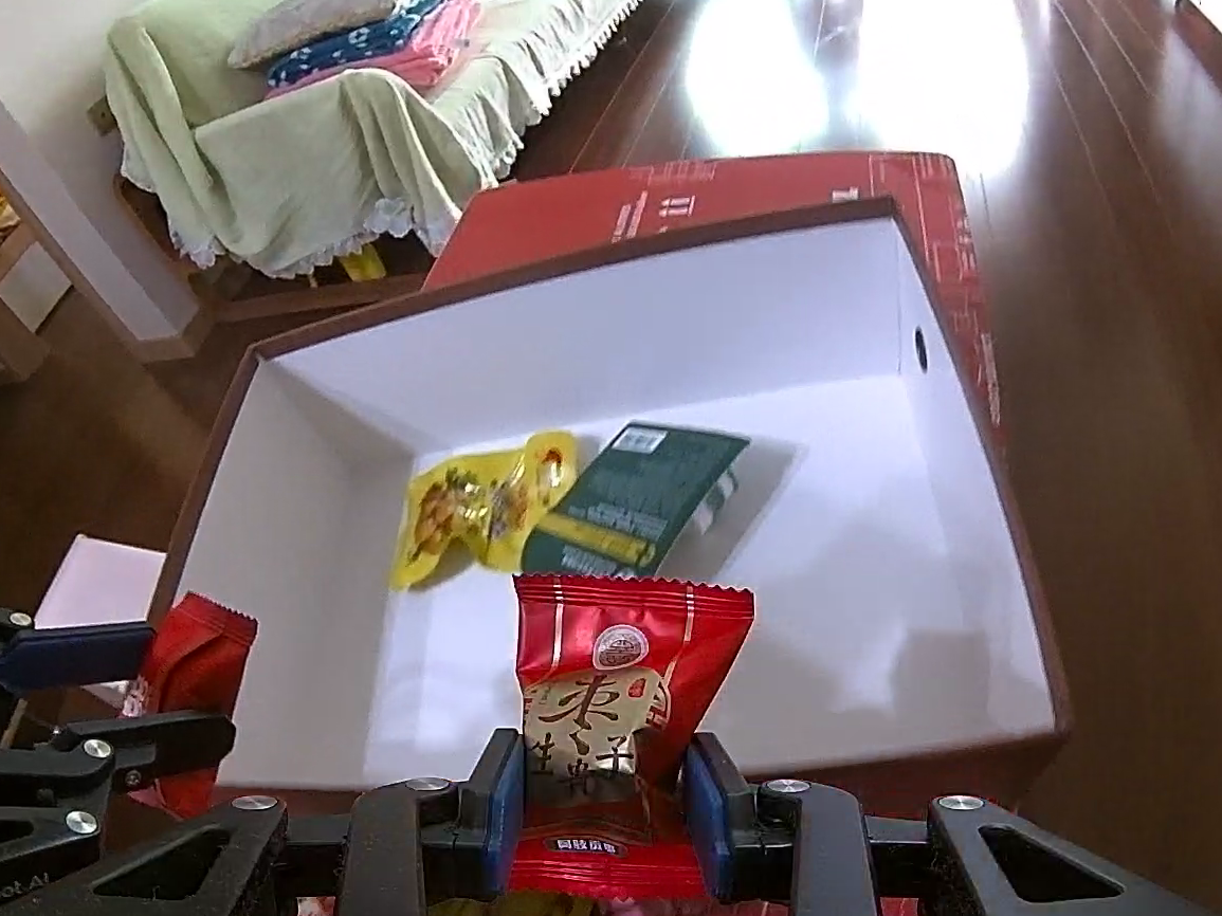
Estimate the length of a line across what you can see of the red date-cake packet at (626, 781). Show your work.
Physical size: about 5.4 cm
Edge pixels: (621, 899), (635, 578)
Size in the image = sqrt((635 - 621)^2 + (899 - 578)^2) = 321 px
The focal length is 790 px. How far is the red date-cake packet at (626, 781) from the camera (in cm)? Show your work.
Distance = focal length * physical size / size in the image = 790 * 5.4 / 321 = 13.3 cm
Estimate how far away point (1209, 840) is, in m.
0.73
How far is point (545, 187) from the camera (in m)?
0.58
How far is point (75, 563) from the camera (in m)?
1.02
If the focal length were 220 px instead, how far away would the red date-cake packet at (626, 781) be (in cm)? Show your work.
Distance = focal length * physical size / size in the image = 220 * 5.4 / 321 = 3.7 cm
